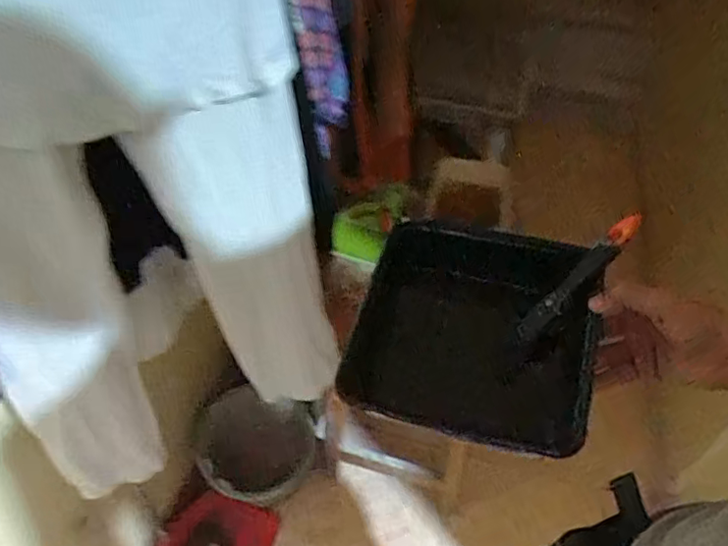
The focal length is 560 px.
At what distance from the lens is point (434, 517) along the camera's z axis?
150.4 centimetres

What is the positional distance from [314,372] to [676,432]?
98.2 centimetres

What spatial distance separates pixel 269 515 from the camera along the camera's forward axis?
148.3 cm

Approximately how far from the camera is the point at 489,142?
5.186 ft

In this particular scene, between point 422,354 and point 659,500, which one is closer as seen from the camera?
point 422,354

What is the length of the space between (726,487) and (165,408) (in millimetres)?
1244

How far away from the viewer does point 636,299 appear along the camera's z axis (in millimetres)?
450

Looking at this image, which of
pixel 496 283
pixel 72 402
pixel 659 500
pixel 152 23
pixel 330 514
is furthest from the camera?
pixel 330 514

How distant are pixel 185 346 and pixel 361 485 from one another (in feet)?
2.610

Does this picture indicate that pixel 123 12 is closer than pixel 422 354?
Yes

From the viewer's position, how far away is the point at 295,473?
5.019ft

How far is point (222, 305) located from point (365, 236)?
381mm

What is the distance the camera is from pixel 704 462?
1.320m

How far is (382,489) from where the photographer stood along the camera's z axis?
152.9 centimetres

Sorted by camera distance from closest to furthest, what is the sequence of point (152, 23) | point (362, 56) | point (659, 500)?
point (152, 23) < point (362, 56) < point (659, 500)

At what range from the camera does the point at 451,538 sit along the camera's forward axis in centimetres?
146.3

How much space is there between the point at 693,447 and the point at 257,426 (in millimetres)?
1109

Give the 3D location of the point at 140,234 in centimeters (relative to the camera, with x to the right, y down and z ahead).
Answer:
(-29.5, -5.1, 73.5)

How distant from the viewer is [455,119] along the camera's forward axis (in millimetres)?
1477

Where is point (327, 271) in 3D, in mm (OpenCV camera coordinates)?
(-63, -3, 964)

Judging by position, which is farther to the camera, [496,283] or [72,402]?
[72,402]

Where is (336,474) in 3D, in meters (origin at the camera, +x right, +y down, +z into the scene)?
(-0.076, 0.557, 1.543)

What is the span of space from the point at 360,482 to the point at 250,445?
0.320m
